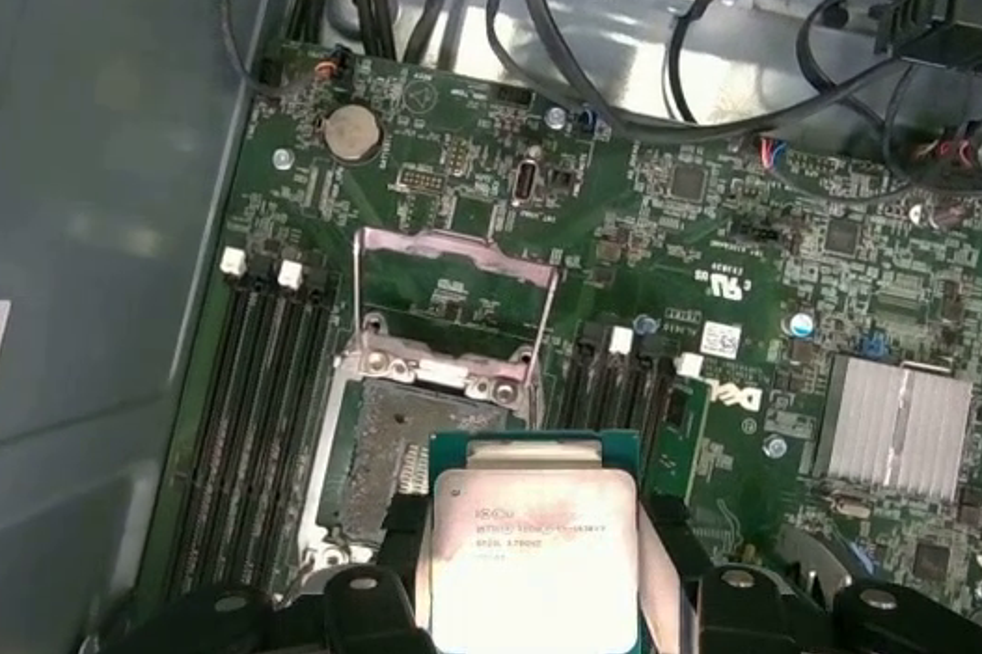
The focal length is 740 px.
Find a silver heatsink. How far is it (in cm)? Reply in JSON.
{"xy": [897, 420], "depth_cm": 25.0}
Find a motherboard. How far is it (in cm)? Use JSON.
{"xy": [826, 369], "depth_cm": 26.2}
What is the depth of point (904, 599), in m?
0.10
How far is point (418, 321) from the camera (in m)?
0.27
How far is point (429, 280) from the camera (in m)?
0.27
